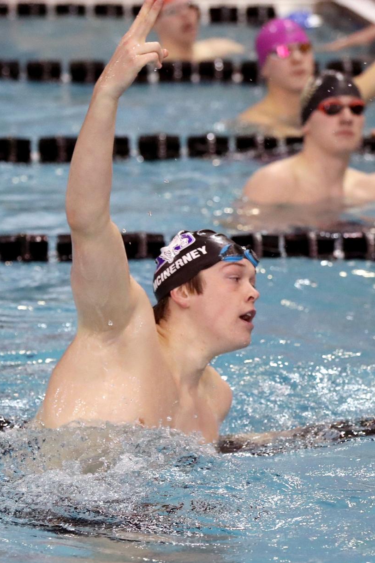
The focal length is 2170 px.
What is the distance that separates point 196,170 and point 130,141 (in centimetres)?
111

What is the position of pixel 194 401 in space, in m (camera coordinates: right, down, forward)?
(0.02, 0.36, 6.51)

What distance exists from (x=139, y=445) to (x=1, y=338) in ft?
9.00

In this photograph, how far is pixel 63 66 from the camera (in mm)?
17928

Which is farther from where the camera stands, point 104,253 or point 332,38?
point 332,38

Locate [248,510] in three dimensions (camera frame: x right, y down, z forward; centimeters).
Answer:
(17, 63, 594)

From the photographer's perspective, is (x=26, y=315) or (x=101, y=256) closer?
(x=101, y=256)

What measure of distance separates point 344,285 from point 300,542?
450cm

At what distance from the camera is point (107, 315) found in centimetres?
565

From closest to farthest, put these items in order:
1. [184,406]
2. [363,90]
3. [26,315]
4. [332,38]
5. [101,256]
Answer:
[101,256]
[184,406]
[26,315]
[363,90]
[332,38]

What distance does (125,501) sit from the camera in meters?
5.80

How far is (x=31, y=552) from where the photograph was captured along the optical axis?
17.3 ft

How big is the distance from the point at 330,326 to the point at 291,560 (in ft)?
12.3

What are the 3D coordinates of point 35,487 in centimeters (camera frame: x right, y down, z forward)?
(-41, 56, 585)

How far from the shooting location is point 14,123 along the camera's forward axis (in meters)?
15.1

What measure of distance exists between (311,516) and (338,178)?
18.5ft

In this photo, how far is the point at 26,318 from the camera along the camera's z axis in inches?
357

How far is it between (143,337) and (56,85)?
1146 cm

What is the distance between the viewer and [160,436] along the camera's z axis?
6009 millimetres

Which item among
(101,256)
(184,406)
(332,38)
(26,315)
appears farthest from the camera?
(332,38)

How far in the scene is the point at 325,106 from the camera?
10.9 metres

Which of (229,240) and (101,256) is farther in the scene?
(229,240)

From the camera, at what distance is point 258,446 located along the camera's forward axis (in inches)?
269
